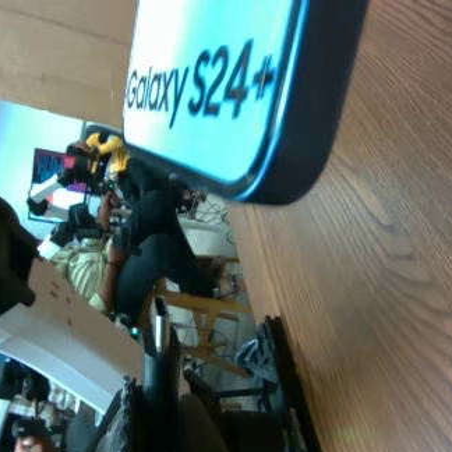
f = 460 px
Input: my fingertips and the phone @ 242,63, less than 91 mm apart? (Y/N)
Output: Y
